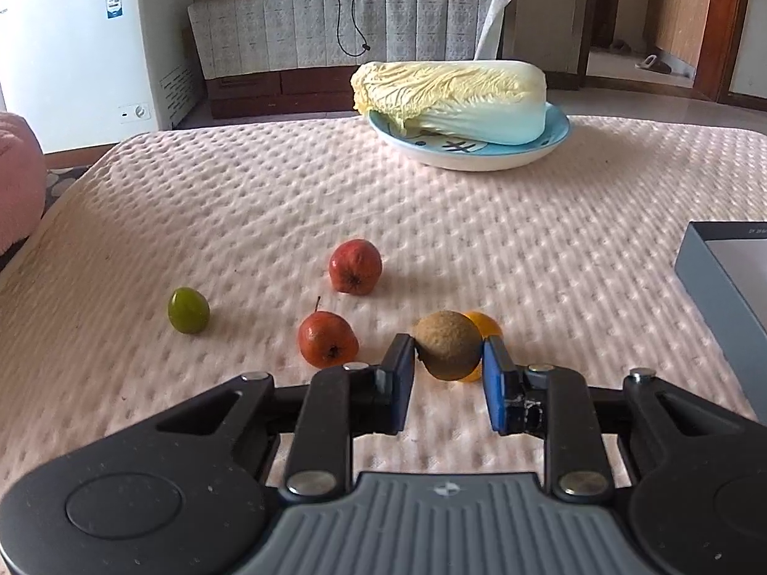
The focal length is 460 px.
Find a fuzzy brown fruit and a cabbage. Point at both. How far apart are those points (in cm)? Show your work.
Fuzzy brown fruit: pixel (447, 342), depth ~ 14.2 cm
Cabbage: pixel (451, 104), depth ~ 42.0 cm
Offset across the image ~ 15.8 cm
Depth offset = 42.0 - 14.2 = 27.8 cm
Distance = sqrt(offset across the image**2 + depth offset**2) = sqrt(15.8**2 + 27.8**2) = 32.0 cm
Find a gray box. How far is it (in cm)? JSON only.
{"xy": [728, 295], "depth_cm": 24.1}
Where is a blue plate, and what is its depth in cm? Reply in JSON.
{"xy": [537, 147], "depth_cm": 40.1}
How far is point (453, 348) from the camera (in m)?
0.14
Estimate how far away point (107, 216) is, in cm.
33.7
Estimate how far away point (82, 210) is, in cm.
34.1
